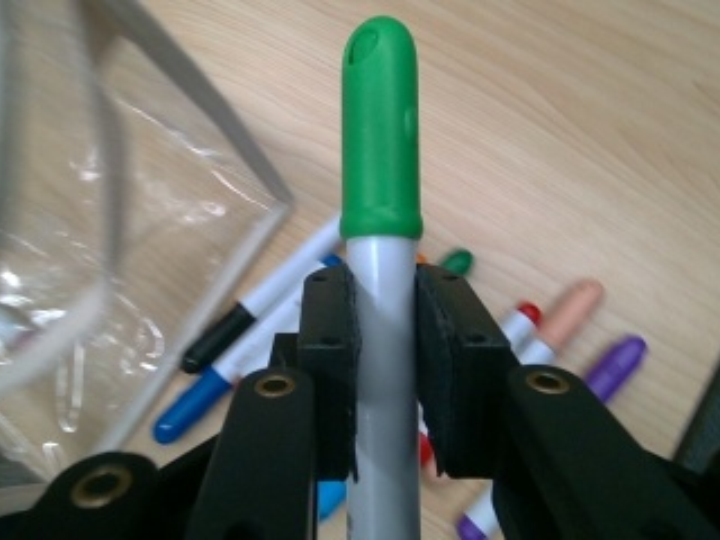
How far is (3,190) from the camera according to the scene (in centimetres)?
30.0

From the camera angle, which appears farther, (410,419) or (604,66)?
(604,66)

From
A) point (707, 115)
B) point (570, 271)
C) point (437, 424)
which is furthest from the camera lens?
point (707, 115)

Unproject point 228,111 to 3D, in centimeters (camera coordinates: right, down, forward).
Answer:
(-5.5, -6.7, 20.3)

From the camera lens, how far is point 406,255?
10.8 cm

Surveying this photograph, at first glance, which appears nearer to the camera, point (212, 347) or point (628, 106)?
point (212, 347)

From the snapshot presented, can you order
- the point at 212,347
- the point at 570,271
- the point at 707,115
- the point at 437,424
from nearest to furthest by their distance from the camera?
1. the point at 437,424
2. the point at 212,347
3. the point at 570,271
4. the point at 707,115

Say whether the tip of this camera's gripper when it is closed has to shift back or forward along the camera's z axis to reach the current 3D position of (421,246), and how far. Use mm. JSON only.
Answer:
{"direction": "forward", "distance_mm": 174}

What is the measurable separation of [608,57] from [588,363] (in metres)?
0.20

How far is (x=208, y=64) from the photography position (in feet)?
1.06

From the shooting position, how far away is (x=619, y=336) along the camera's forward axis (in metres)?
0.27

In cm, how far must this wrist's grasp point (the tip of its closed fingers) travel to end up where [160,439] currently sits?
18.9

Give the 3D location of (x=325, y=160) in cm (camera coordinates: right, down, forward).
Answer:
(-2.2, -6.8, 30.3)

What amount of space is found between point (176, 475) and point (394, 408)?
0.151ft

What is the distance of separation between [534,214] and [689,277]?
0.09 metres

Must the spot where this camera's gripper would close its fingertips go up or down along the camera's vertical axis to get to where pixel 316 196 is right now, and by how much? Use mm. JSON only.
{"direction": "up", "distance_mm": 51}

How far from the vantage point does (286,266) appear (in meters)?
0.27

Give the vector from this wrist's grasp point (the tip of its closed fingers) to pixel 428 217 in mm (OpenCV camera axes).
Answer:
(36, -38, 179)

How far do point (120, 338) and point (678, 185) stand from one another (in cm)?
33.7

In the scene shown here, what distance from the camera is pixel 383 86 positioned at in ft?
0.35

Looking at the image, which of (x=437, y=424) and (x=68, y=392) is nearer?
(x=437, y=424)

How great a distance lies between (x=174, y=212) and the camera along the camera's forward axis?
0.29 m

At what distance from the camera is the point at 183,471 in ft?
0.21

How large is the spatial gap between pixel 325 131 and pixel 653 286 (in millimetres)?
211

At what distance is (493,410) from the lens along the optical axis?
0.08 metres

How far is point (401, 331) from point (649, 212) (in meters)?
0.25

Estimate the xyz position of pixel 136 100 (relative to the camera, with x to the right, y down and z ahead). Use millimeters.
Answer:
(-148, -113, 316)
